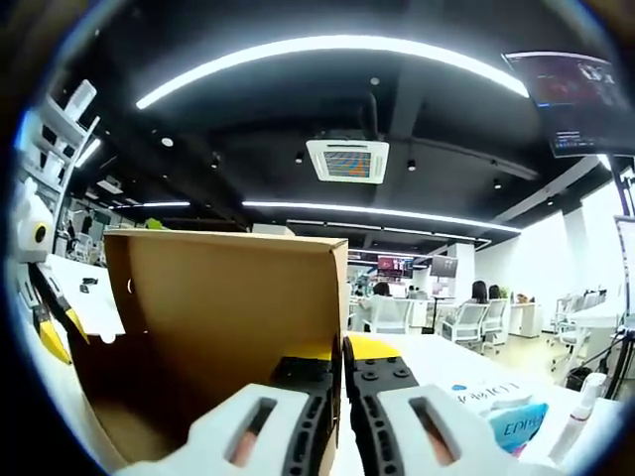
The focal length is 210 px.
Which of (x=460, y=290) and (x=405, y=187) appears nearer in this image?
(x=405, y=187)

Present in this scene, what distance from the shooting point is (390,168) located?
118.91 inches

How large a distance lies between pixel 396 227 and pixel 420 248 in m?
1.269

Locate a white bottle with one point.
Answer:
(581, 407)

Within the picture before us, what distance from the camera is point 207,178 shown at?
11.141ft

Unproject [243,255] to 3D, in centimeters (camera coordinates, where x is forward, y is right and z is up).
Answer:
(11.9, -5.5, -0.8)

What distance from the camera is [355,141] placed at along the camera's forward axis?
213.5 cm

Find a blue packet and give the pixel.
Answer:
[516, 422]

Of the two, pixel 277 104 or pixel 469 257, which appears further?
pixel 469 257

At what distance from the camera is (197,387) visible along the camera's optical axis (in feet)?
0.513

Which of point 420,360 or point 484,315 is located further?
point 484,315

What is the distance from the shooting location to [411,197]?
379.5 cm

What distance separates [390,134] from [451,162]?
109.7 centimetres

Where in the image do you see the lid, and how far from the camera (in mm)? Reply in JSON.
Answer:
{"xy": [219, 298], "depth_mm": 130}

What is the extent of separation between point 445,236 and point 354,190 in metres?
3.068

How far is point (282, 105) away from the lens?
6.626ft

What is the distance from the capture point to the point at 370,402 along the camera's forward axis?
0.054 m

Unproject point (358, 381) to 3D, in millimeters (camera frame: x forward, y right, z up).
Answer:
(68, 9, -54)

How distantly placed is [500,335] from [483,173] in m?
3.006

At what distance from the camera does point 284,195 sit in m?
4.073
